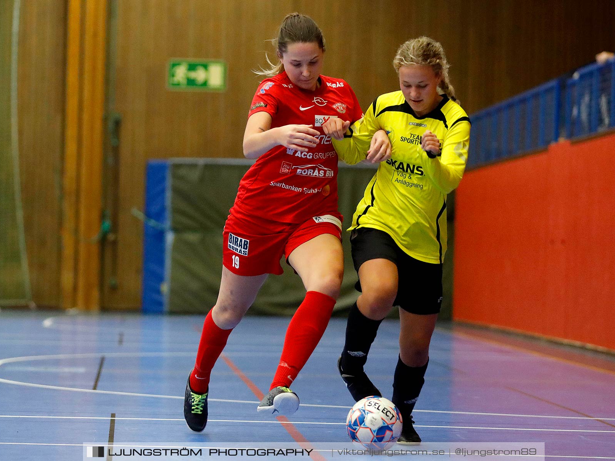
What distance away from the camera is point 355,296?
23.0 metres

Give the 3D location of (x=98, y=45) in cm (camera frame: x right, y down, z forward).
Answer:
(-322, -285, 2395)

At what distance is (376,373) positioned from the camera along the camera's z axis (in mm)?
11506

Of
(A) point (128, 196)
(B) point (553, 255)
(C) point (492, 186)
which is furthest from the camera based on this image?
(A) point (128, 196)

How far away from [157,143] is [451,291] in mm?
5146

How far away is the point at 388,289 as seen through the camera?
6022 millimetres

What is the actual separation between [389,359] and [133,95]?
462 inches

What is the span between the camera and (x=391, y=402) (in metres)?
6.15

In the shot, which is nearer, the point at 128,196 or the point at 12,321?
the point at 12,321

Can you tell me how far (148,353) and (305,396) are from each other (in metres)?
4.42

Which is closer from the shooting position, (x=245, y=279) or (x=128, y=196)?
(x=245, y=279)

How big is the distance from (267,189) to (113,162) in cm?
1820

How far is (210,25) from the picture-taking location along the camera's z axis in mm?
24506

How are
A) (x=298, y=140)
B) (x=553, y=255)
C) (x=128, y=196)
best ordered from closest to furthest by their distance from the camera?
(x=298, y=140), (x=553, y=255), (x=128, y=196)

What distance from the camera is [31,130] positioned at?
24.0m

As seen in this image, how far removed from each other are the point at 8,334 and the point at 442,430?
32.2 ft

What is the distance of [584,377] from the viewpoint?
11.6 m

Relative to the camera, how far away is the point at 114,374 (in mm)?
10568

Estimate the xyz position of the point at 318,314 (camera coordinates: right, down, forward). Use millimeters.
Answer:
(42, 310, 5683)

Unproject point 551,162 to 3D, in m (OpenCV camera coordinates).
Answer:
(2.73, -0.76, 17.27)

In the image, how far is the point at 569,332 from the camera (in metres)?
16.2

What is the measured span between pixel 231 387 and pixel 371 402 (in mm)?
3840

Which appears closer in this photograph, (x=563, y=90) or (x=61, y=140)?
(x=563, y=90)
